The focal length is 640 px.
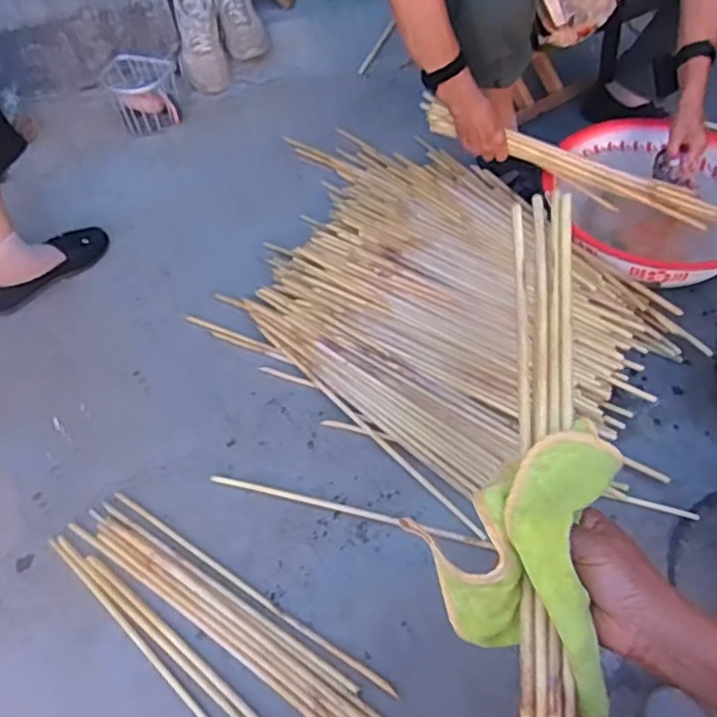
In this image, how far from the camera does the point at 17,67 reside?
4.641 ft

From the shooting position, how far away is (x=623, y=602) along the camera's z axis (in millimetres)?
371

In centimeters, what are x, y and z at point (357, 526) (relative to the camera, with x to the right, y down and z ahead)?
(-0.1, 22.7, 85.0)

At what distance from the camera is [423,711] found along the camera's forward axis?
688mm

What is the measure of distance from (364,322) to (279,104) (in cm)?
67.7

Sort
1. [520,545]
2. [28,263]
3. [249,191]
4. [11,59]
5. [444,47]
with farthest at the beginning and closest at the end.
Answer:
1. [11,59]
2. [249,191]
3. [28,263]
4. [444,47]
5. [520,545]

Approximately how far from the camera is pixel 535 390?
18.16 inches

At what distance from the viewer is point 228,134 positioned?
4.567 feet

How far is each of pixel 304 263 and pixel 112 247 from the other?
1.229 feet

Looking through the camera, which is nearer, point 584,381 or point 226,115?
point 584,381

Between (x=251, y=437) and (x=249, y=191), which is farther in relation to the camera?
(x=249, y=191)

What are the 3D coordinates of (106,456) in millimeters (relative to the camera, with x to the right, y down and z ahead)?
(-360, 143, 946)

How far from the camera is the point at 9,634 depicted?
802mm

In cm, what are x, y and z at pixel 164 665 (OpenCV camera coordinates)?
(-23.0, 36.8, 76.3)

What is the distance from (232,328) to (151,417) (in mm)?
192

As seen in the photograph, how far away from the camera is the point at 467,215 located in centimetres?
111.9

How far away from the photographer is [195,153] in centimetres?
136.7

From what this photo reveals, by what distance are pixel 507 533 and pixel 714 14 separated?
3.209ft

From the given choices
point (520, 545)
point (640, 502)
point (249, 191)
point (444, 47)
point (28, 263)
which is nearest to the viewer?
point (520, 545)

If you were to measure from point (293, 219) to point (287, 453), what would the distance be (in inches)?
18.93

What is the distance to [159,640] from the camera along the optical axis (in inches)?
30.78

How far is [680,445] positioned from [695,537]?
0.466ft

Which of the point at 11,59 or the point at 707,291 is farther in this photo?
the point at 11,59
